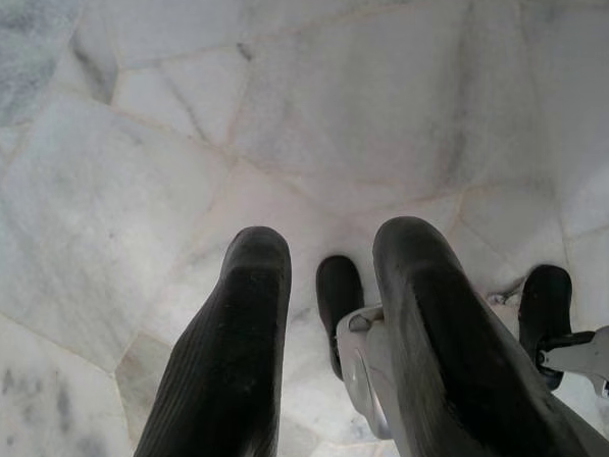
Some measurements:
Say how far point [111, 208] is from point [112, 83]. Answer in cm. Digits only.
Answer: 20
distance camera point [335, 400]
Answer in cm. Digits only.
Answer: 65
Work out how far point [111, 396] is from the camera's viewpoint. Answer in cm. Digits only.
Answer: 67
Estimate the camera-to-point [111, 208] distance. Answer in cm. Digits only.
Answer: 66
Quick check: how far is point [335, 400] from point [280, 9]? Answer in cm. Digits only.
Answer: 62
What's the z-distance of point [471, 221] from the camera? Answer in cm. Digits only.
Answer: 64
